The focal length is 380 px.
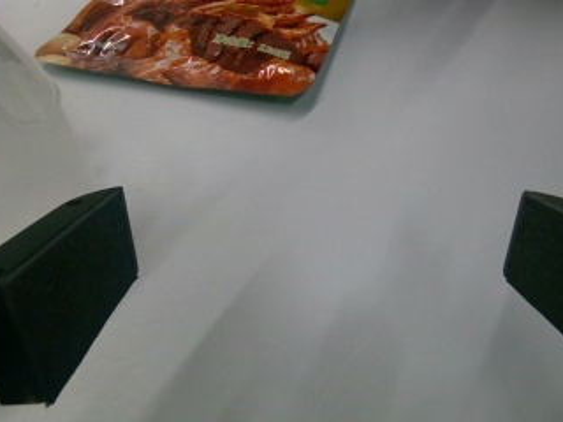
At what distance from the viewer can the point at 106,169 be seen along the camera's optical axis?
0.576ft

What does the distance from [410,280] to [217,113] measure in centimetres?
12.2

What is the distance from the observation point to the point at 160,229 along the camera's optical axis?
15.5cm

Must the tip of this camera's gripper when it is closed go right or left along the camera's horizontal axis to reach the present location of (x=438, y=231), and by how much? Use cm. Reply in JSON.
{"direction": "right", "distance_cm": 4.7}

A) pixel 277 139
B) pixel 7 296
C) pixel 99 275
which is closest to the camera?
pixel 7 296

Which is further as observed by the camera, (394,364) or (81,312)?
(394,364)

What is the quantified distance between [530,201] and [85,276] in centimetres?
9.5

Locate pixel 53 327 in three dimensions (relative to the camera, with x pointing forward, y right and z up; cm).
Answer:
(6.5, -3.8, -2.0)

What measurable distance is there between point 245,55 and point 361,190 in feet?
0.332

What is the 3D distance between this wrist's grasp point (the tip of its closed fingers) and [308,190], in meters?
0.051

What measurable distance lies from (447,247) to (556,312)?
6.2 cm

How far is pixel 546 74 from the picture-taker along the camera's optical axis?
0.195m

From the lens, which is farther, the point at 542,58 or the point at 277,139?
the point at 542,58

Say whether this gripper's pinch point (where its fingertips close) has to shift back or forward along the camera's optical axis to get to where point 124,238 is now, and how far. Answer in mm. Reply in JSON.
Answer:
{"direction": "back", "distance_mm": 23}

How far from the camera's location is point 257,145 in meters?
0.178

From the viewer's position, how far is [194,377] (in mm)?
121

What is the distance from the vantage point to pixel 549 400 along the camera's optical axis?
109mm

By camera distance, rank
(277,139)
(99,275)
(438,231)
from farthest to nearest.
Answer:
(277,139), (438,231), (99,275)

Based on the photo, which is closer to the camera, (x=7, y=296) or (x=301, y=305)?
(x=7, y=296)

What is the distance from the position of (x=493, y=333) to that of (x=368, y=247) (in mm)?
50

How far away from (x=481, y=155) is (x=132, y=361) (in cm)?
16.1

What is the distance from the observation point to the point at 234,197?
16.2 cm

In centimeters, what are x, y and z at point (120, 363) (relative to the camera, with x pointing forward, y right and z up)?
(12.5, -5.2, -4.9)

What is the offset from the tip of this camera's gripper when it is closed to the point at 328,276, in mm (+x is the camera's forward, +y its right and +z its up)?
(27, 3, -22)

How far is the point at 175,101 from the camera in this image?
200mm

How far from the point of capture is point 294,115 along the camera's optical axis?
0.188 meters

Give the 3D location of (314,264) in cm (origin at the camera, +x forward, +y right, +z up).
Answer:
(14.1, 1.2, -2.0)
